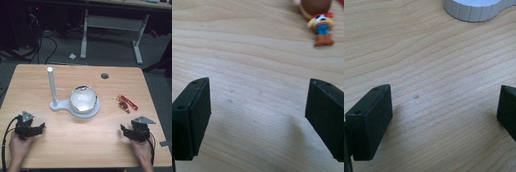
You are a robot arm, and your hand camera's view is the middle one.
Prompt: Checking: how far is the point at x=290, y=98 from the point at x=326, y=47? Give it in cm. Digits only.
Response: 5.8

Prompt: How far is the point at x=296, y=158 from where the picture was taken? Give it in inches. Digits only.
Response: 4.3

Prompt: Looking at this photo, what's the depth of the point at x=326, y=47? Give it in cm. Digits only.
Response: 15.2

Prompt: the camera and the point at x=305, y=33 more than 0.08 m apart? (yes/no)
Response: Yes.

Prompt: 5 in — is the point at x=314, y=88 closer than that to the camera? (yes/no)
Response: Yes.

